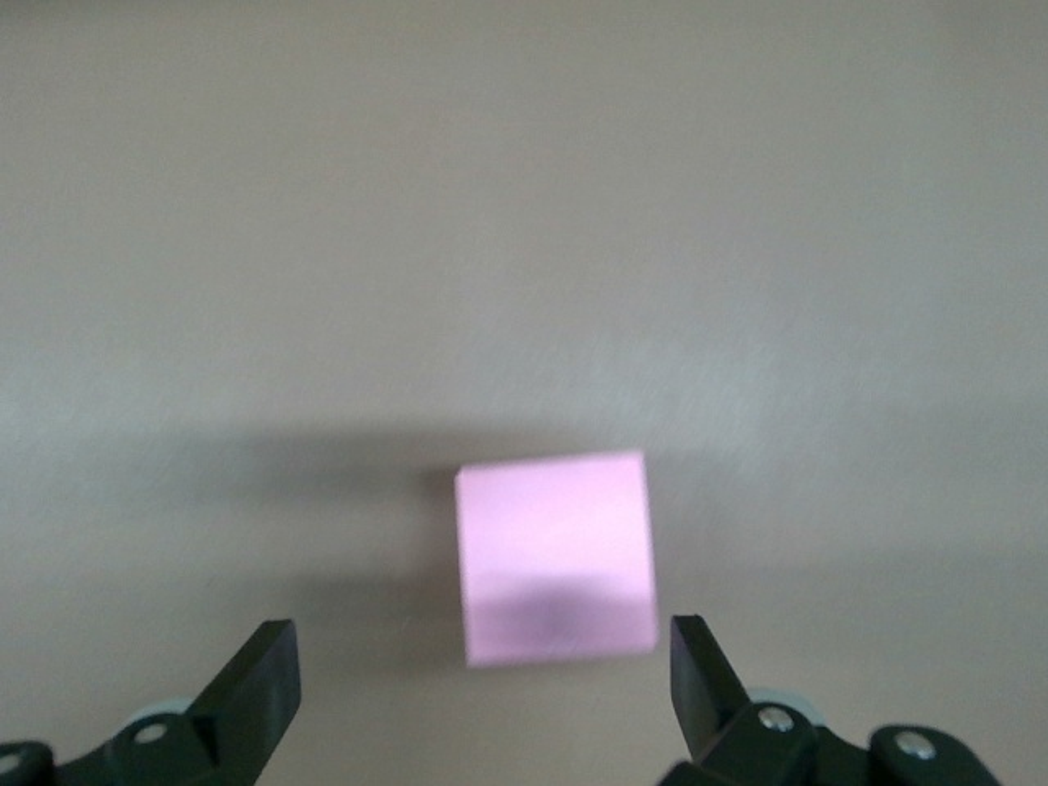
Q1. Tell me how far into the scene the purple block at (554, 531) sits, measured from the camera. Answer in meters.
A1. about 0.201 m

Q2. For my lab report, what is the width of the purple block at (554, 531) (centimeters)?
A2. about 6.0 cm

